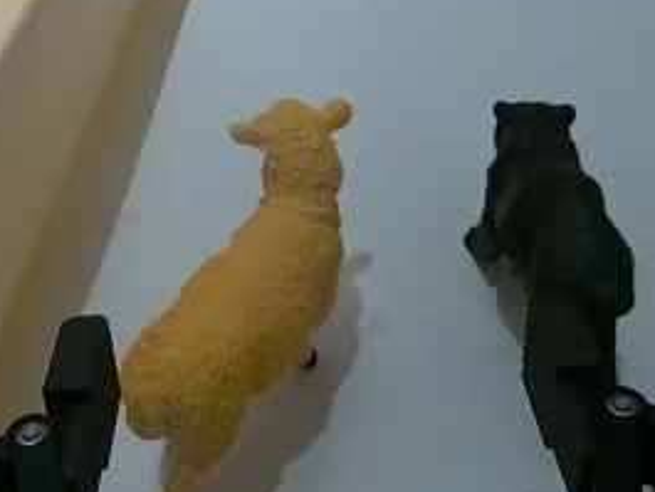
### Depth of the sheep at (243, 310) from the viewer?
203 mm

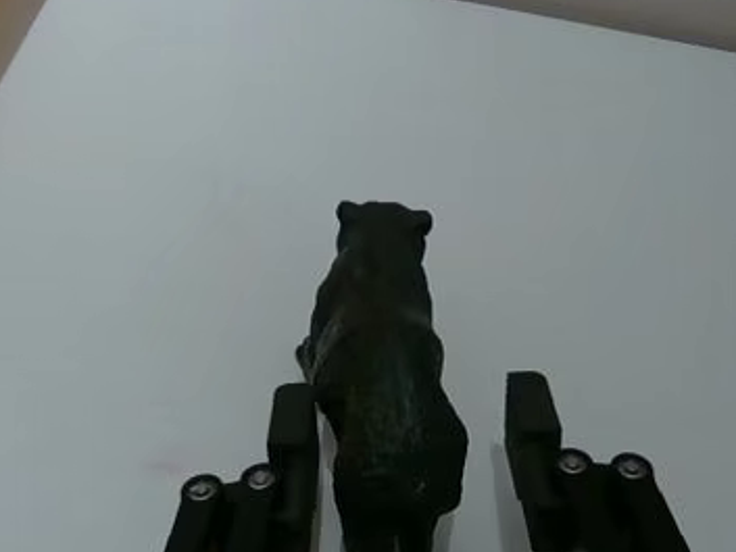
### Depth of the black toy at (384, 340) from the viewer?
161 mm

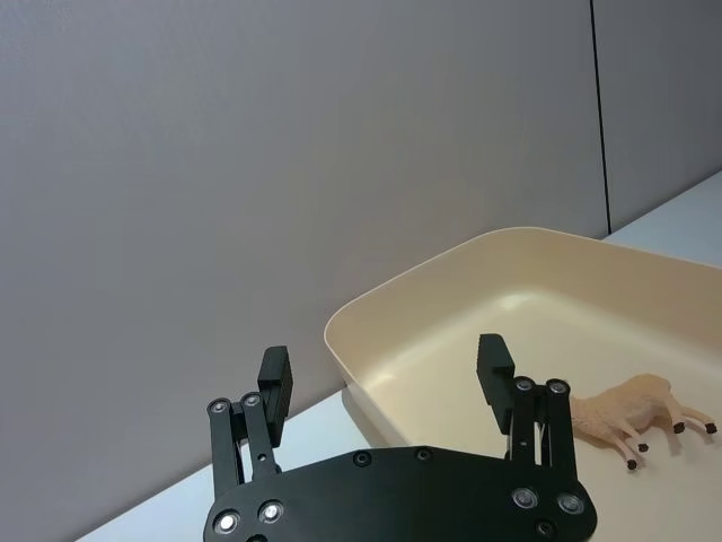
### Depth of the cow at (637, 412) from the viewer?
288 mm

